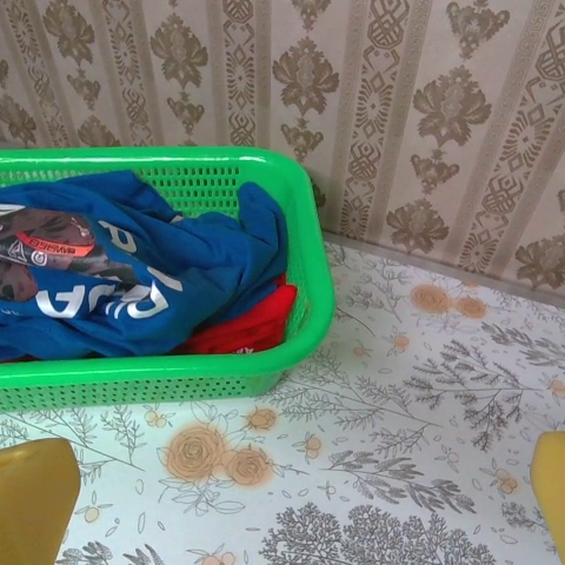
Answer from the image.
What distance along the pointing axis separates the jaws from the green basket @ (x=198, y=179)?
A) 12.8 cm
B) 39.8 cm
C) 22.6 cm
B
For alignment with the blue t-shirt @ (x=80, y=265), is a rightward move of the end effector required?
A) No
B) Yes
A
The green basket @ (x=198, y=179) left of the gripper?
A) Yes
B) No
A
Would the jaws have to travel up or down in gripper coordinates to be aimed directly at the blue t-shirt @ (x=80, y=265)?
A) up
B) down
B
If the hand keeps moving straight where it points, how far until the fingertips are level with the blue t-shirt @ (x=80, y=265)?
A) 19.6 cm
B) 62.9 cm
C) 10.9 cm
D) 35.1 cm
A
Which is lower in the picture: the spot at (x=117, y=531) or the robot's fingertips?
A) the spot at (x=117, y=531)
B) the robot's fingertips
A
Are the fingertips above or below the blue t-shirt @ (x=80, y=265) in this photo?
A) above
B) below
B
